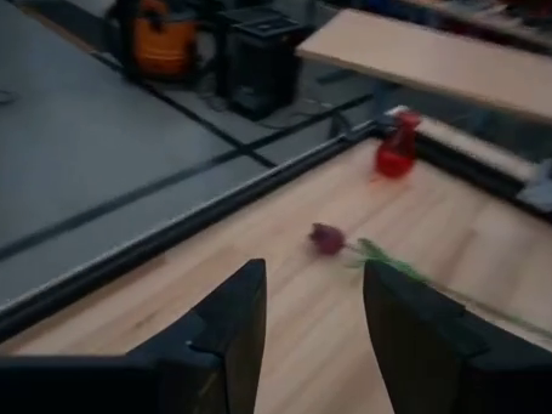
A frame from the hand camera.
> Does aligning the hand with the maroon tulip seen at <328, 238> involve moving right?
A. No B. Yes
B.
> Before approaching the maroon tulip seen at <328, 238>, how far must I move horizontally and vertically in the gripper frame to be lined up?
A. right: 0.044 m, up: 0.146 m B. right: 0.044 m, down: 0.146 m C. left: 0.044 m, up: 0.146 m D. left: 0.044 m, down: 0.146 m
B.
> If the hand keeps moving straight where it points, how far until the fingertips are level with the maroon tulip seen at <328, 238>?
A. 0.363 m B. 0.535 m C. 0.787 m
A.
